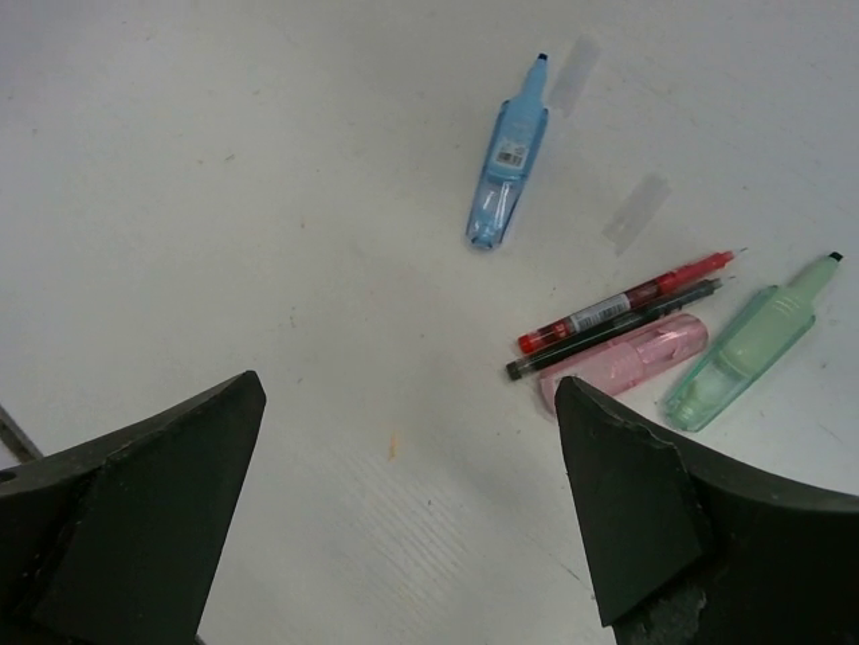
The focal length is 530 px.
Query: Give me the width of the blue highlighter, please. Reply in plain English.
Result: 0.025 m wide.
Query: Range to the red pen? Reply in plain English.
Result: Approximately 0.264 m.
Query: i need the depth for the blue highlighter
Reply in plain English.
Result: Roughly 0.283 m.
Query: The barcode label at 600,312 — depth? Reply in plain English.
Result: The depth is 0.265 m.
